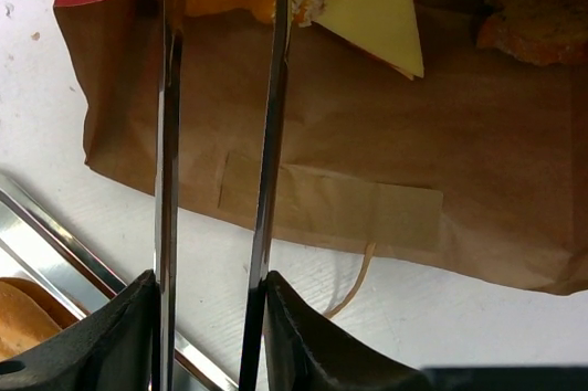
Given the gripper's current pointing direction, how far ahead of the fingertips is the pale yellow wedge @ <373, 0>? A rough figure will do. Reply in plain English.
The gripper's remaining advance to be level with the pale yellow wedge @ <373, 0> is 201mm.
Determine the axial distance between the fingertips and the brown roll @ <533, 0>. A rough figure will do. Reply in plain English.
Projected onto the approach axis, the distance from the fingertips to the brown roll @ <533, 0> comes to 206mm.
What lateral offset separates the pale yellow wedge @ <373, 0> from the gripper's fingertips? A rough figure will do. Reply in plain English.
The side offset from the fingertips to the pale yellow wedge @ <373, 0> works out to 94mm to the right.
